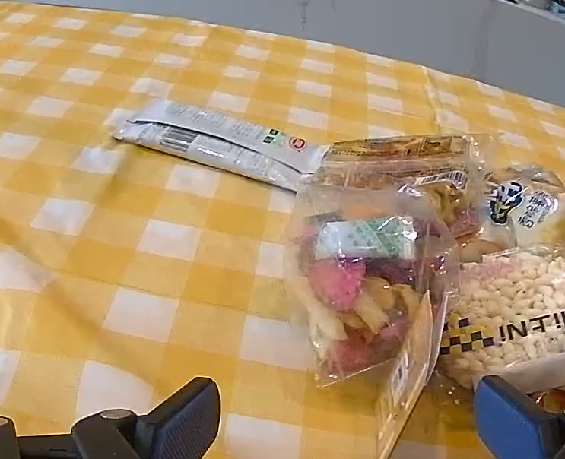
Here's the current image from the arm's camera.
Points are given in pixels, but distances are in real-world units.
Query: Please give distance of the spot at (357, 90) from the spot at (113, 61).
Result: 8.3 inches
Query: Please give distance of the spot at (333, 283) from the spot at (324, 208).
Result: 1.4 inches
Query: Please give distance of the spot at (540, 23) from the spot at (224, 360).
Result: 65.5 inches
Query: whats closer to the camera the spot at (333, 283) or the spot at (540, 23)
Result: the spot at (333, 283)
Query: Depth to the spot at (357, 90), please.
Result: 19.1 inches
